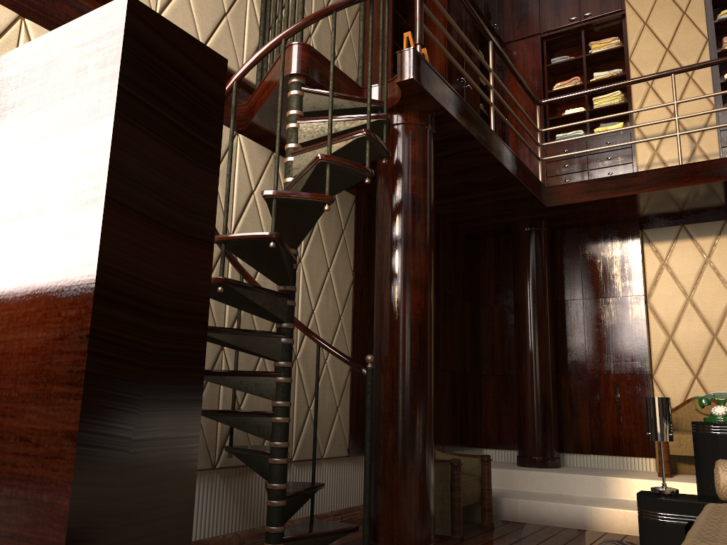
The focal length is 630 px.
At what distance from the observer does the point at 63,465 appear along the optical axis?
1.17 m

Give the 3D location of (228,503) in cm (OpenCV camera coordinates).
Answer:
(-68, 116, 315)

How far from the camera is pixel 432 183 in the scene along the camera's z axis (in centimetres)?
328

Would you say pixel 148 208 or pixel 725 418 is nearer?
pixel 148 208

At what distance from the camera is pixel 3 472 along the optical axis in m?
1.27

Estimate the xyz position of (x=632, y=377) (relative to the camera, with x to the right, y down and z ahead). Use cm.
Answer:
(206, 80, 482)

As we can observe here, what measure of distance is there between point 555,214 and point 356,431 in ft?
7.55

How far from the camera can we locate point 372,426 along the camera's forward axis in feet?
9.67

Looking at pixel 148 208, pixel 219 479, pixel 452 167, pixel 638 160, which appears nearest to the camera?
pixel 148 208

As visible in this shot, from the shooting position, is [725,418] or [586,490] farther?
[586,490]

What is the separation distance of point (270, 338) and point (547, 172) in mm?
3795

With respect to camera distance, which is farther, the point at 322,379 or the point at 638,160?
the point at 638,160

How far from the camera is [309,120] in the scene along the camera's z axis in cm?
293

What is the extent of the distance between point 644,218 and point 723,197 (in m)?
0.63

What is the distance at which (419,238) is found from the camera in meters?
3.14

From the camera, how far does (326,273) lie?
159 inches

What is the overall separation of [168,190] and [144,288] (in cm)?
23

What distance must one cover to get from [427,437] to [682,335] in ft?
9.17

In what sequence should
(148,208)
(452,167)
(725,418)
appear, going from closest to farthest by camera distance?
(148,208), (725,418), (452,167)

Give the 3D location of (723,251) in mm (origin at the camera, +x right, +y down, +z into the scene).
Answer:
(2711, -158, 4738)

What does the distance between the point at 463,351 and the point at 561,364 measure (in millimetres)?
789

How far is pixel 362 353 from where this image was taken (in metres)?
4.30

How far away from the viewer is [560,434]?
16.4ft
